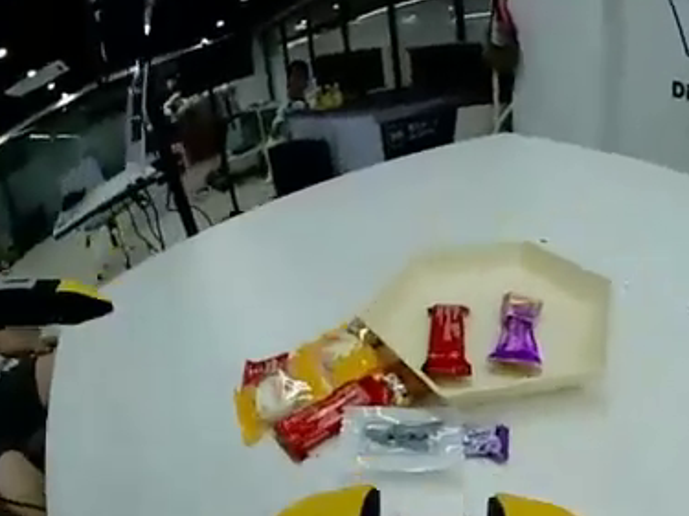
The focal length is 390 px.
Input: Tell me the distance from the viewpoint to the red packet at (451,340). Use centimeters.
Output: About 28.2 cm
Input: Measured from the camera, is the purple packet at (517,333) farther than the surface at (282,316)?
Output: No
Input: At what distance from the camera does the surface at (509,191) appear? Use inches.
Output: About 23.5 in
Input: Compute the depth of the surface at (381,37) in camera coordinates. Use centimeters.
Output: About 406.2 cm
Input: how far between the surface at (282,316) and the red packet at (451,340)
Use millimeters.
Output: About 187 mm
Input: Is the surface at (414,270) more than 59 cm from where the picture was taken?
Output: No
